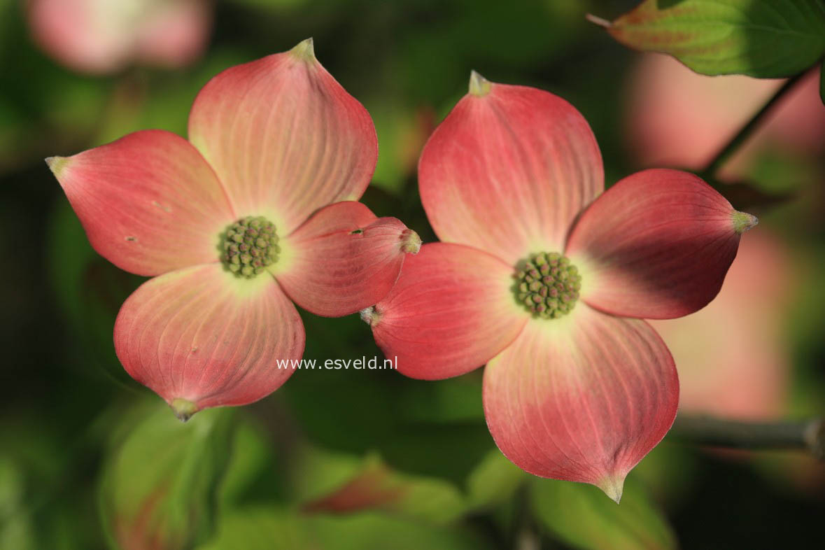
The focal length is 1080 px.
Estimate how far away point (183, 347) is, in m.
0.197
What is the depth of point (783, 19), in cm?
19.8
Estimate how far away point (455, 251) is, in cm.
20.0
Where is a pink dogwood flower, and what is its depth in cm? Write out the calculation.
Pixel: (553, 283)
Endpoints: (491, 82), (616, 498)
Size in pixels = √((616 − 491)² + (498 − 82)²) = 434 px
Physical size ≈ 8.0 cm
Depth = focal length × physical size / size in pixels = 1080 × 8.0 / 434 = 19.9 cm
